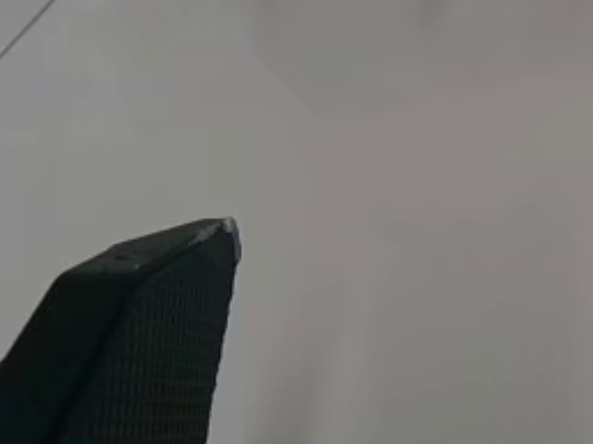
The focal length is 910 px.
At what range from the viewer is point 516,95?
0.276m

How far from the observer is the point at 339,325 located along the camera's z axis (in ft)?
0.741

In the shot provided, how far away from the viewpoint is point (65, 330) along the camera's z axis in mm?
76

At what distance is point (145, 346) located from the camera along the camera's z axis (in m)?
0.080

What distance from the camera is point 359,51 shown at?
31.5 cm

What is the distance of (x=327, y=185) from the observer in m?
0.266

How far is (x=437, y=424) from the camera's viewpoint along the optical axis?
19.9cm

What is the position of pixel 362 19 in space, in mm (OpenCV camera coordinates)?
(25, -74, 330)

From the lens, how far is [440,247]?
0.236 metres

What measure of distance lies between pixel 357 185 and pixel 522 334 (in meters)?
0.074

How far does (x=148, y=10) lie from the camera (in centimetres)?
37.1

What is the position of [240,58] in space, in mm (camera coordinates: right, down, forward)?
(-19, -58, 329)

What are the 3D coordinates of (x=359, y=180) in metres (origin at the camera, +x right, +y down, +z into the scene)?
(0.019, -0.012, 0.263)
